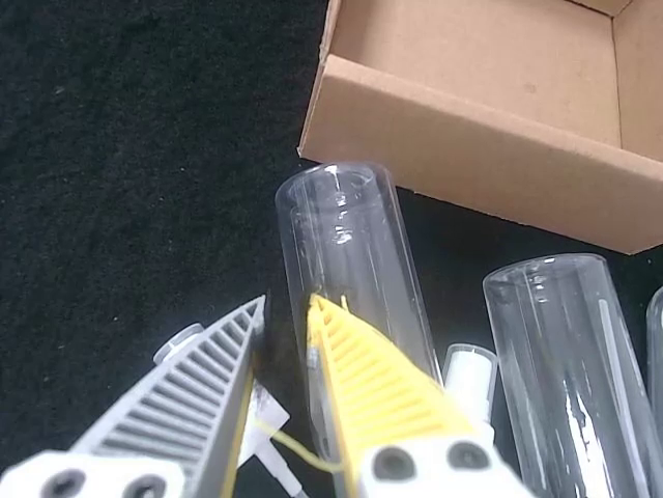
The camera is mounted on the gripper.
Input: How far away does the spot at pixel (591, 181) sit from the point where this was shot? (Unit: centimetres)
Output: 16.0 centimetres or so.
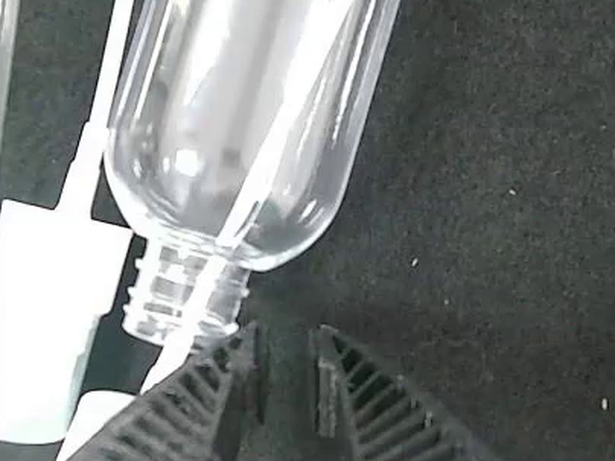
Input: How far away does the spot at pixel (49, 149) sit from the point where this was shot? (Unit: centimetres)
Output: 14.2 centimetres or so.
